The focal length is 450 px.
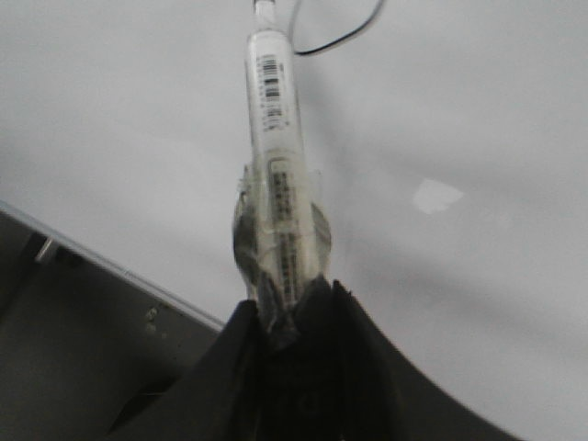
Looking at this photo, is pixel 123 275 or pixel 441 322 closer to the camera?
pixel 441 322

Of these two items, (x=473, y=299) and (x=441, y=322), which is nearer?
(x=473, y=299)

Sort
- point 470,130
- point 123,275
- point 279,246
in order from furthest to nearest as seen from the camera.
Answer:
point 123,275 > point 470,130 > point 279,246

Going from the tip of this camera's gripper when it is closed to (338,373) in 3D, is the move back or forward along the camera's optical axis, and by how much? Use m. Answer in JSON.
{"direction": "back", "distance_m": 0.038}

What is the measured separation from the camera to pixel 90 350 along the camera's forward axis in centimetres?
112.6

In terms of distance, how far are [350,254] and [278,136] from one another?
0.472ft

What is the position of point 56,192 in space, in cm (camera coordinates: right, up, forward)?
(-20.4, 1.5, 39.7)

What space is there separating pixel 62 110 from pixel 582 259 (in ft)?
1.054

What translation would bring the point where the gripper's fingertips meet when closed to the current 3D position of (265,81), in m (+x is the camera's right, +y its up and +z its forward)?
(-0.011, 0.071, 0.020)

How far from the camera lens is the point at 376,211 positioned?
0.761 ft

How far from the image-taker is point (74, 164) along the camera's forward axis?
1.162ft

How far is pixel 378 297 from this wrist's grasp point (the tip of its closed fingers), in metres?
0.164

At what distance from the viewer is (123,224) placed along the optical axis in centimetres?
37.3

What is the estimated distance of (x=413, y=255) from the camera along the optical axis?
0.238 metres

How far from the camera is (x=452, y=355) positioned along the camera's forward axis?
0.886 feet

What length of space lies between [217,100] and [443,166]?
0.396 feet

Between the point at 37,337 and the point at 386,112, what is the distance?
4.025ft

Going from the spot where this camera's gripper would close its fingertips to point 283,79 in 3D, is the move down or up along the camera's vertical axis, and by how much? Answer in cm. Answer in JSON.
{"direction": "up", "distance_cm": 7.2}

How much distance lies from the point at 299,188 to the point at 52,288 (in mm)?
1256

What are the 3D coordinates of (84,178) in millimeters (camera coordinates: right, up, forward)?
(-163, 25, 360)

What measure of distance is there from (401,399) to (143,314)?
115.8 cm

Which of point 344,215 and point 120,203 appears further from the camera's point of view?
point 120,203

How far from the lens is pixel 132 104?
0.275 m

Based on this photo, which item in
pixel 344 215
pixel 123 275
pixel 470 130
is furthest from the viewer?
pixel 123 275

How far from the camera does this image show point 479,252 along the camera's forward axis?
21.6 centimetres

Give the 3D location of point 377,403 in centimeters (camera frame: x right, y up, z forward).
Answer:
(1.3, -3.0, 7.1)

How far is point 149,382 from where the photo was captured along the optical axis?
1.074m
